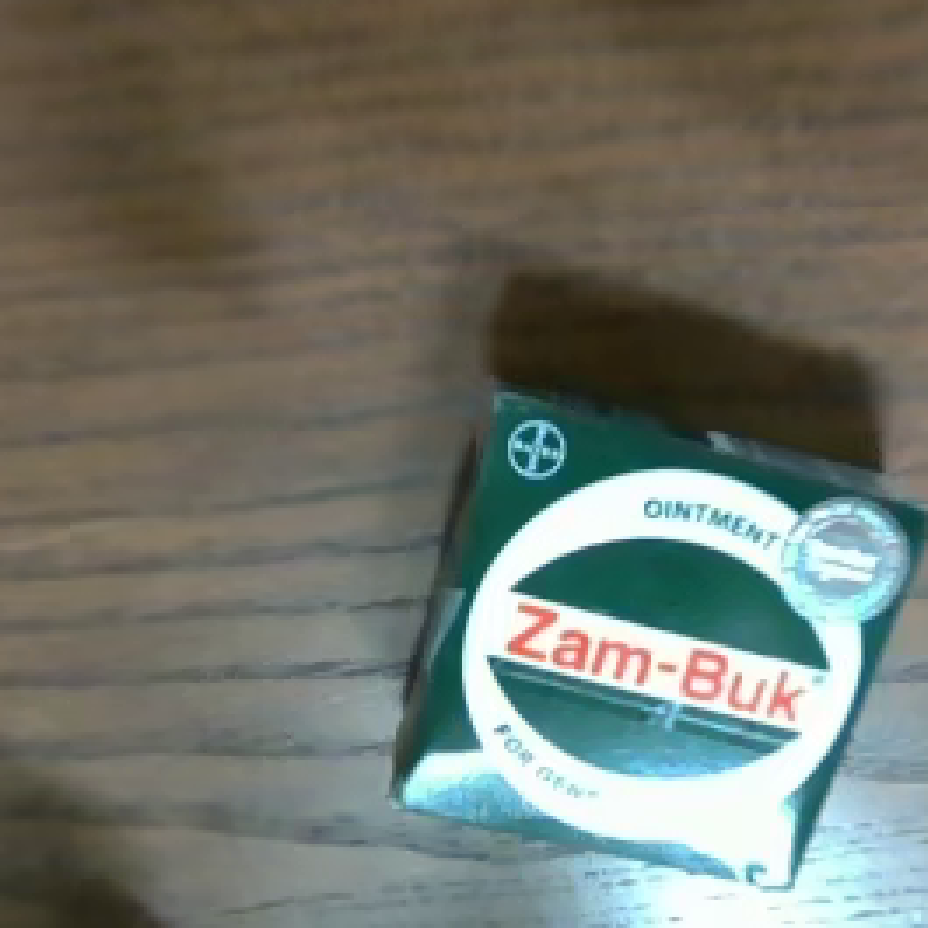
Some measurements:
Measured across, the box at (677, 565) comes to 0.061 metres.
